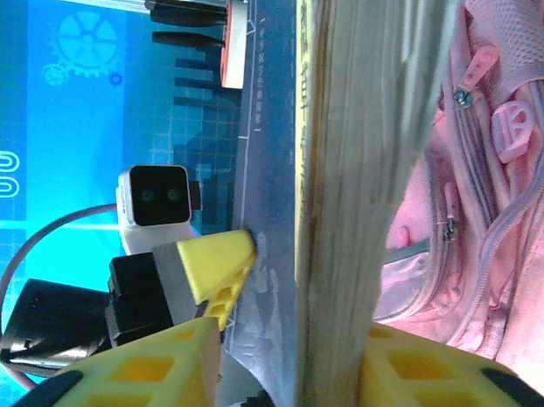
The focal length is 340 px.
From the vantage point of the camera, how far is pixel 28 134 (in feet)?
2.327

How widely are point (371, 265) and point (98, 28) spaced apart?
0.862 metres

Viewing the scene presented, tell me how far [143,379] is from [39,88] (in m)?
0.833

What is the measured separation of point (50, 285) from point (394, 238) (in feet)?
0.887

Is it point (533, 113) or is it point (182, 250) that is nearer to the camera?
point (182, 250)

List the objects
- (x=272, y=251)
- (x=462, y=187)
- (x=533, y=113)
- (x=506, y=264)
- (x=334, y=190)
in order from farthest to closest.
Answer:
(x=462, y=187), (x=506, y=264), (x=533, y=113), (x=272, y=251), (x=334, y=190)

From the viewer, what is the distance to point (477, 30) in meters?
0.226

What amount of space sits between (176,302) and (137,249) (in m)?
0.068

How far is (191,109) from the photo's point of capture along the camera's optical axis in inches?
30.85

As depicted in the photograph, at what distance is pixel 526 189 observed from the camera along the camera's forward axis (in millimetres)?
194

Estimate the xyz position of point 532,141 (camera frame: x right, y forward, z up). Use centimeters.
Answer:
(14.8, 19.2, 3.5)

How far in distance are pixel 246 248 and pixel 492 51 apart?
20.1 centimetres

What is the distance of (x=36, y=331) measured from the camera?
0.222m

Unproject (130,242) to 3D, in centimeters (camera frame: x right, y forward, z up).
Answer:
(-9.4, 22.7, -2.6)

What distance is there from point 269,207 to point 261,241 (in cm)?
1.7

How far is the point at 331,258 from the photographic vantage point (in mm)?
68

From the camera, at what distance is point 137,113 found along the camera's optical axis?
0.760 meters

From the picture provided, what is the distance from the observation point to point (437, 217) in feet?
0.805

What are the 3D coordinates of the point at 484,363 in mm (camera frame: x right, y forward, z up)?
(41, 64, -31)

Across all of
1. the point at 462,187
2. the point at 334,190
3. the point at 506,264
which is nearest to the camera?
the point at 334,190

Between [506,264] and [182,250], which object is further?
[506,264]

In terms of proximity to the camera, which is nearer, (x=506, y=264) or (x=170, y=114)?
(x=506, y=264)

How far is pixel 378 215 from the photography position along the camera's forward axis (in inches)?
2.62
